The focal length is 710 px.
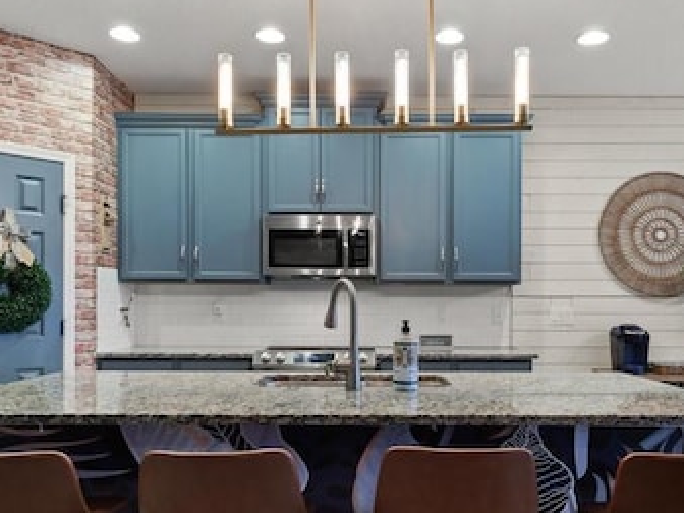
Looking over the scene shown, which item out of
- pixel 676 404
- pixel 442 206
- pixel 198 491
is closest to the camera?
pixel 198 491

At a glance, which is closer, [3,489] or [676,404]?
[3,489]

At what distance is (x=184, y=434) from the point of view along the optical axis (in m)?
2.22

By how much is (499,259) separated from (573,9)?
160cm

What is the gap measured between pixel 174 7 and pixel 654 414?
117 inches

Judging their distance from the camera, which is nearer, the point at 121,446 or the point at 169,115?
the point at 121,446

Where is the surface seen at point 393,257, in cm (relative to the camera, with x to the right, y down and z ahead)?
(34, 1, 470)

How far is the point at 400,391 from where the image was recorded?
2350 mm

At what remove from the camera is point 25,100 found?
409 centimetres

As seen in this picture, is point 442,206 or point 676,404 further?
point 442,206

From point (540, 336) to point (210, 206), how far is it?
8.09 ft

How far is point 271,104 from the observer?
476 centimetres

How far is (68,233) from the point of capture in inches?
165

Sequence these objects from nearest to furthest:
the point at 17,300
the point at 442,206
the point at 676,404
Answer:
1. the point at 676,404
2. the point at 17,300
3. the point at 442,206

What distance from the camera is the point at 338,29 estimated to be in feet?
13.1

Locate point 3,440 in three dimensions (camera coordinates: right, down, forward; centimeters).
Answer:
(-109, 59, 222)

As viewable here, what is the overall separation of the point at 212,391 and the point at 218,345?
2702 millimetres

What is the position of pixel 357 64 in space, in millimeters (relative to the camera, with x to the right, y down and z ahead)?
(90, -1175, 4507)

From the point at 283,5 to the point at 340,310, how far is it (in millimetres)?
2008

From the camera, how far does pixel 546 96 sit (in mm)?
5184

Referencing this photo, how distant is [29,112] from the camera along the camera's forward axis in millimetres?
4103

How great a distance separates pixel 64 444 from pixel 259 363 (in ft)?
6.95

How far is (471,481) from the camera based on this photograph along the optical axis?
5.66 ft
